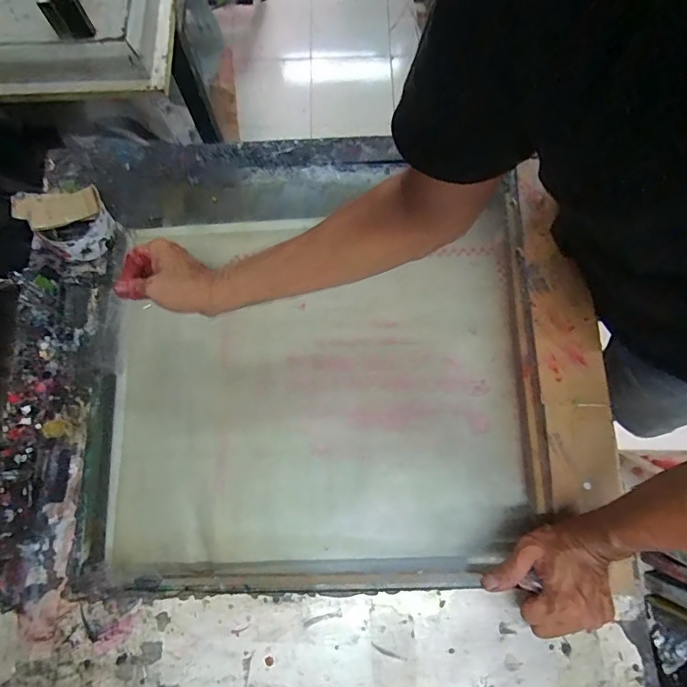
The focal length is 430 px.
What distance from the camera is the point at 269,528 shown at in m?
0.50

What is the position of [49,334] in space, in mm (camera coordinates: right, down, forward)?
(-361, -10, 526)

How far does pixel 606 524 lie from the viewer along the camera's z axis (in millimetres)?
391

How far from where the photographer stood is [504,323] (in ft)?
1.85

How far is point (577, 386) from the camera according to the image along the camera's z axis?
20.13 inches

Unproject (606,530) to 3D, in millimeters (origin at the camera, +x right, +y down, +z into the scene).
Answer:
(239, 170, 389)

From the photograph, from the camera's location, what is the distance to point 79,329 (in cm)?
53.2

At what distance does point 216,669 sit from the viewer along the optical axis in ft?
1.40

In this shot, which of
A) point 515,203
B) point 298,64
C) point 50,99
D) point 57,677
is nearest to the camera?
point 57,677

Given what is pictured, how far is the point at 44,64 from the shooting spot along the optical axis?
69.3 cm

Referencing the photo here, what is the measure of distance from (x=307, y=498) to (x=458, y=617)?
205mm

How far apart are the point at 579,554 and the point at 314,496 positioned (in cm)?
28.2

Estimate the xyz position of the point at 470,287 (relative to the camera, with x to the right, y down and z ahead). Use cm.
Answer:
(16.3, -7.0, 57.0)

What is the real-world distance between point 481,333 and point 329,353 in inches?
7.89

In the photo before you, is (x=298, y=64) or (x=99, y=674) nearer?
(x=99, y=674)

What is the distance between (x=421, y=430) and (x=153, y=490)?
33.5cm

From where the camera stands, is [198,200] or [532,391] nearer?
[532,391]

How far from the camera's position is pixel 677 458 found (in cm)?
114.9

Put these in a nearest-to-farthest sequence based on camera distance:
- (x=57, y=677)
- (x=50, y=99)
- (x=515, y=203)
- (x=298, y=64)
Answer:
(x=57, y=677) < (x=515, y=203) < (x=50, y=99) < (x=298, y=64)

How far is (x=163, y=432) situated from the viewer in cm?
52.0

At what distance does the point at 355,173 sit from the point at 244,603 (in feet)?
1.78

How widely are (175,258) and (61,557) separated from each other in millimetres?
350

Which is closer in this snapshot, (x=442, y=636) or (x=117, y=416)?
(x=442, y=636)
